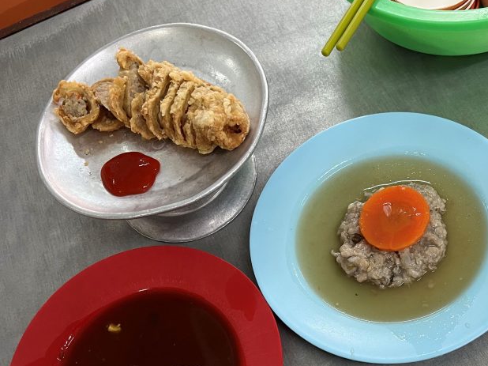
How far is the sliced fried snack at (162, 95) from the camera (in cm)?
47.9
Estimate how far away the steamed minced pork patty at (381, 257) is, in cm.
45.2
